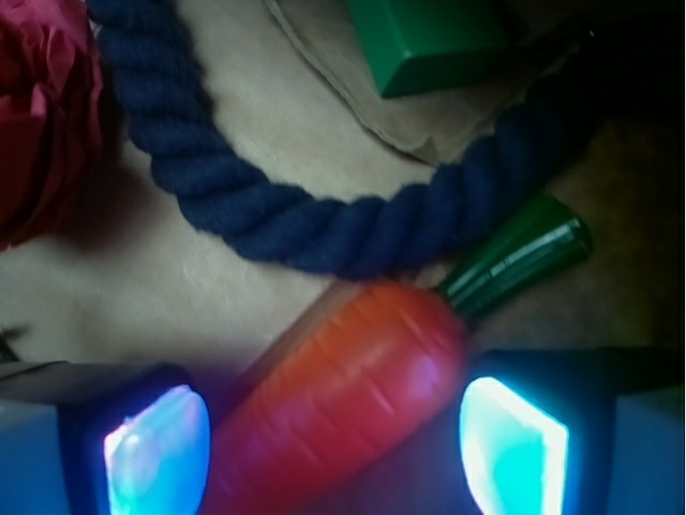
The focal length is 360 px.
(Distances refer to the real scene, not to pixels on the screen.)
### how far between point x=77, y=315 and point x=146, y=106
5.0 cm

### how far between point x=65, y=315 and point x=437, y=468
10.0 cm

### how far between point x=628, y=144 and point x=515, y=191
5.5 cm

### what depth is point x=77, y=315 at
8.0 cm

### Does the camera see point x=146, y=106 at a greater distance than point x=628, y=144?
no

### Depth check: which is nearer the camera, point x=378, y=420 or point x=437, y=468?
point x=378, y=420

